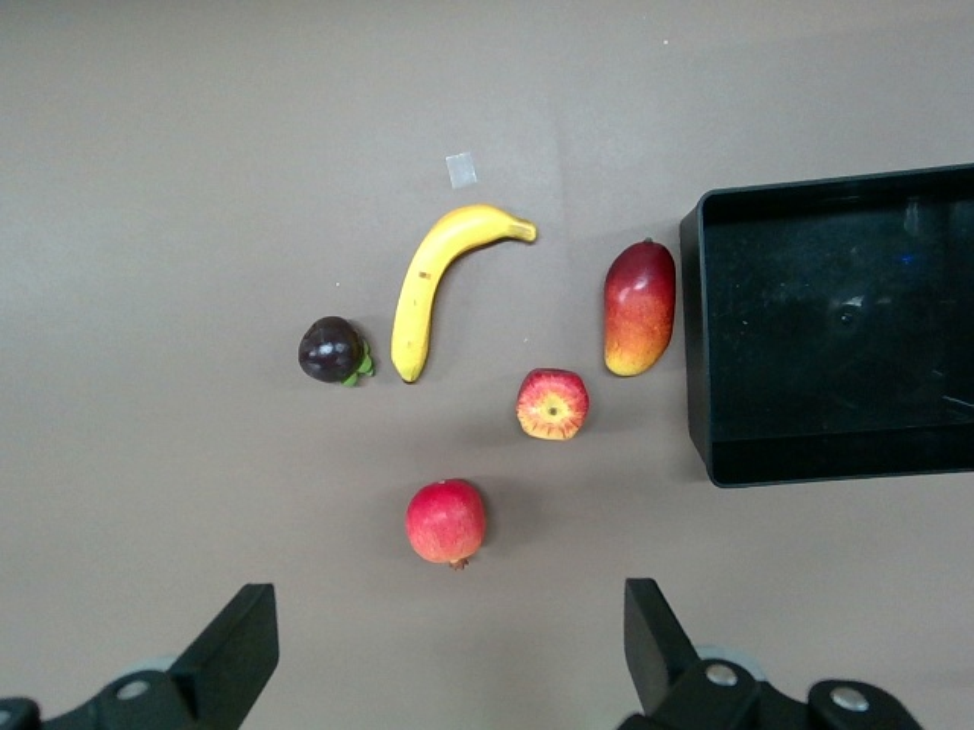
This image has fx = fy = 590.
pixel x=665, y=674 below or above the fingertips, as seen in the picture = Below.
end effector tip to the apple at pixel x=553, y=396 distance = 36.3cm.
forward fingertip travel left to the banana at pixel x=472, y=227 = 38.0cm.
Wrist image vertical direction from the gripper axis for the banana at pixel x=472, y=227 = Up.
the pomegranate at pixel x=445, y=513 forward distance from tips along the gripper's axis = 37.0cm.
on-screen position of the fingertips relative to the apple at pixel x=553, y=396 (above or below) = Below.
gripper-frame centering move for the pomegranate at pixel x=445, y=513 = 3.3cm to the left; 10.1cm down.
